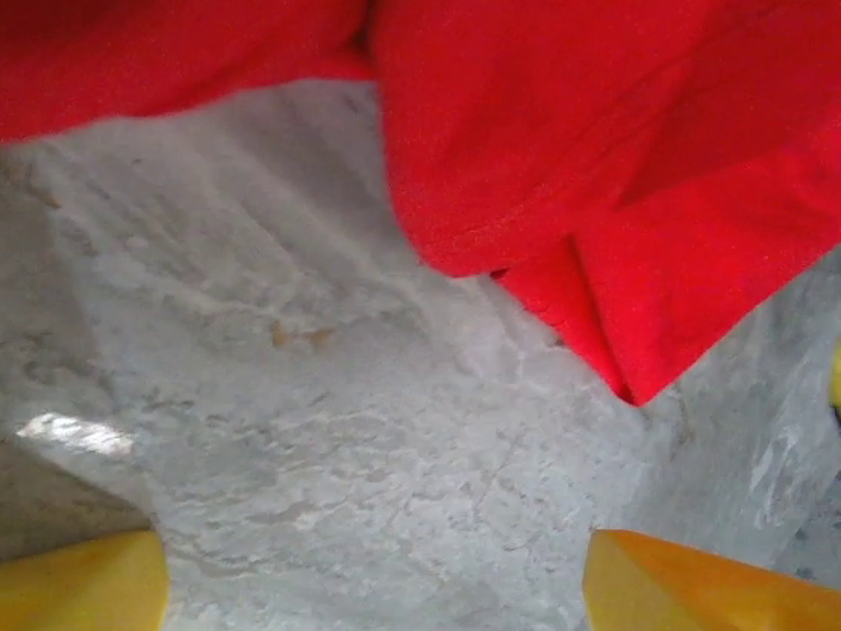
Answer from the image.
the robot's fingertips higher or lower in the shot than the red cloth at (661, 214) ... lower
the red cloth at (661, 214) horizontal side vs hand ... right
